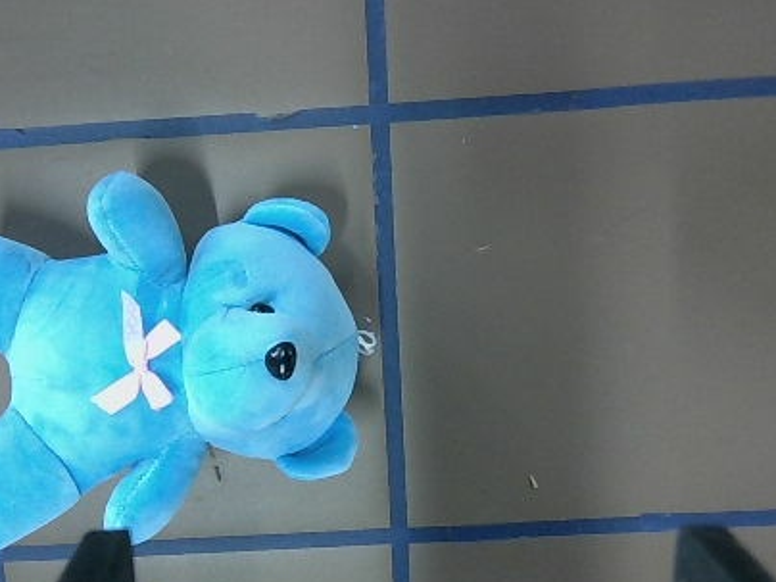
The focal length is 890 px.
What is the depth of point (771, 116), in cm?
45.5
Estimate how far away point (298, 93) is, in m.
0.458
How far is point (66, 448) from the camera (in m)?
0.431
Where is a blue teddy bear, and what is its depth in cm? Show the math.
Pixel: (145, 362)
Edges: (95, 187), (178, 506)
Size in the image = √((178 - 95)² + (506 - 187)²) = 330 px
Actual size ≈ 16.0 cm
Distance = focal length · actual size / size in the image = 890 · 16.0 / 330 = 43.2 cm
